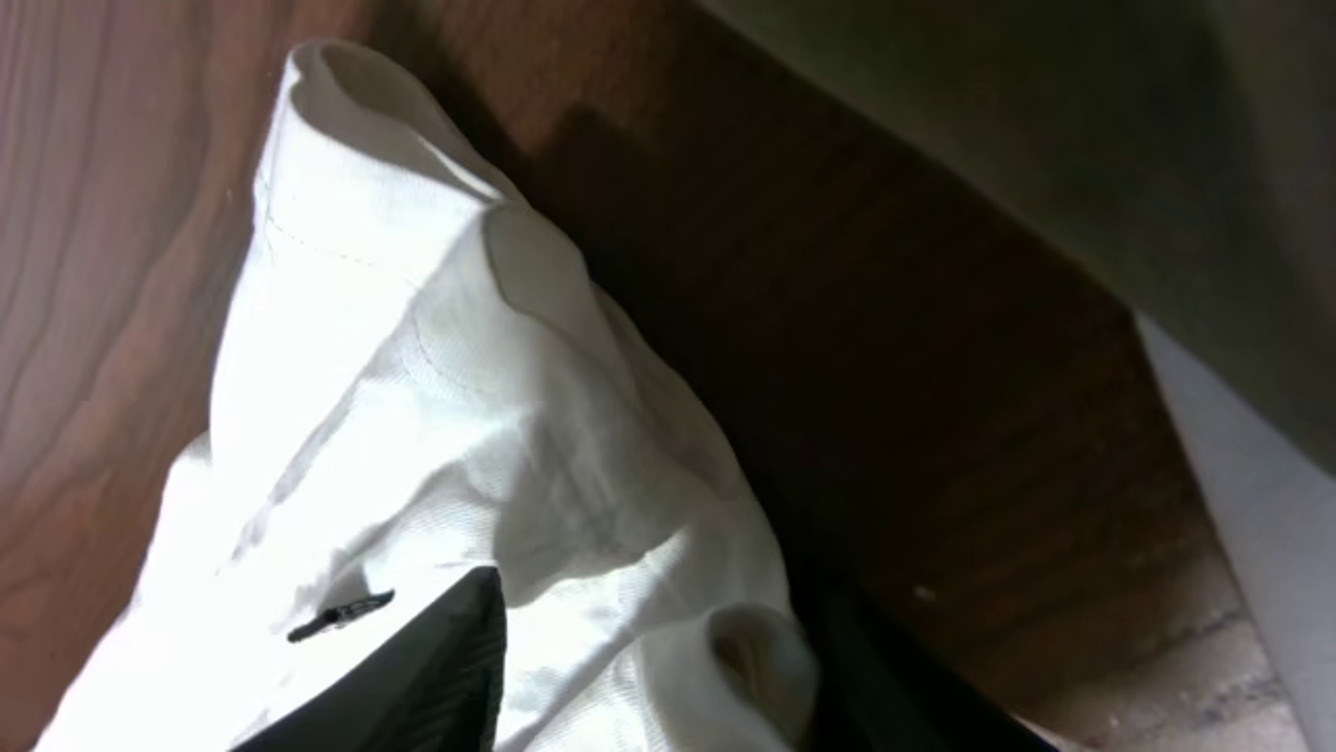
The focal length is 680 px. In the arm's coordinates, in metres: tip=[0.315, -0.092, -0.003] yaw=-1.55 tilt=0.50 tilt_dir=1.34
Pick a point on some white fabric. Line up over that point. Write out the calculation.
White fabric: at (456, 427)
Where the gripper would land: (699, 575)
Error right in the image ≈ -0.033 m
Error up in the image ≈ 0.024 m
Image right, in the arm's axes = (cos(yaw), sin(yaw)) = (cos(-1.55), sin(-1.55)) = (0.021, -1.000)
Image up, in the arm's axes = (-sin(yaw), cos(yaw)) = (1.000, 0.021)
Move = error right × image right + error up × image up = -0.033 × (0.021, -1.000) + 0.024 × (1.000, 0.021) = (0.023, 0.034) m
Target = tip + move = (0.315, -0.092) + (0.023, 0.034) = (0.338, -0.058) m
Length of the move = √(0.023² + 0.034²) = 0.041 m
Lined up before the move (within 0.02 m)? 0.041 ≥ 0.02, so no
